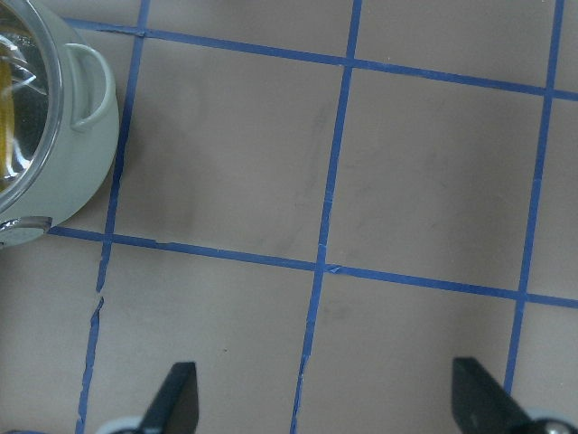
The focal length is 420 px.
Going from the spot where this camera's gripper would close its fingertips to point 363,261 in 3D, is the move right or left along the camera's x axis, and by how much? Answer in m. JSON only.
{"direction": "right", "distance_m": 0.072}

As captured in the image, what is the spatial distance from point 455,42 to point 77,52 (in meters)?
0.398

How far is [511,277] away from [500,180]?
4.43 inches

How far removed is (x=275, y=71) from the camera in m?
0.480

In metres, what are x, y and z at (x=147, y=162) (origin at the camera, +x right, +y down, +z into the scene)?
(-0.162, -0.064, 0.478)

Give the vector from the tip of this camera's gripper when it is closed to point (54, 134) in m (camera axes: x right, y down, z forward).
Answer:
(-0.207, -0.127, 0.185)

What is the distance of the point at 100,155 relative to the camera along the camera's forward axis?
0.413 metres

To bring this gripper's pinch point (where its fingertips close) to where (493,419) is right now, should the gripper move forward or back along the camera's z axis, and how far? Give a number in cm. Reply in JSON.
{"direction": "back", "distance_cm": 4.5}

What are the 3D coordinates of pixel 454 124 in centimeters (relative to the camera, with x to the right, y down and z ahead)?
(18.9, -10.8, 48.1)

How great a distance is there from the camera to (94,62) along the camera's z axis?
36.8 cm

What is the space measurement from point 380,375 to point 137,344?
11.06 inches

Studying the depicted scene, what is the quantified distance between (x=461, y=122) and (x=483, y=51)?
0.281 ft

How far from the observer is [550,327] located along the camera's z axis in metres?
0.485

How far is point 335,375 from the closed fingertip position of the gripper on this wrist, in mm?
347

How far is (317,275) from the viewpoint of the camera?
0.481 metres

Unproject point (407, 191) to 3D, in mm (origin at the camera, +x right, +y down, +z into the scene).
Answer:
(135, -31, 481)

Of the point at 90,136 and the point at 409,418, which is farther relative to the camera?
the point at 409,418

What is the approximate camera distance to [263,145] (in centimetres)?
48.0

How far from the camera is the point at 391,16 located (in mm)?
481

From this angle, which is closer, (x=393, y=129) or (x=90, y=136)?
(x=90, y=136)

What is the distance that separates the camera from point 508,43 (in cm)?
48.2

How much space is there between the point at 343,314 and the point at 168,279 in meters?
0.204

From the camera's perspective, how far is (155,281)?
0.479m

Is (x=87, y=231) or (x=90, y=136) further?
(x=87, y=231)

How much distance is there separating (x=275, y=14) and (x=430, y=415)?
0.494m
